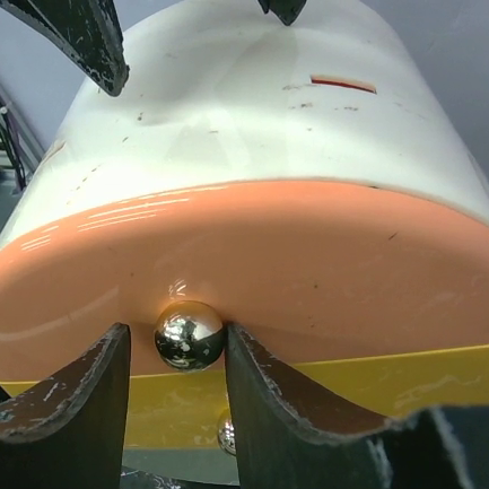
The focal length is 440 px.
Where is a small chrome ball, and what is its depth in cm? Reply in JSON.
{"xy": [190, 333], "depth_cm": 13.2}
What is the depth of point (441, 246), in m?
0.12
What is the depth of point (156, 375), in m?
0.17
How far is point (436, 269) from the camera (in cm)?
12.0
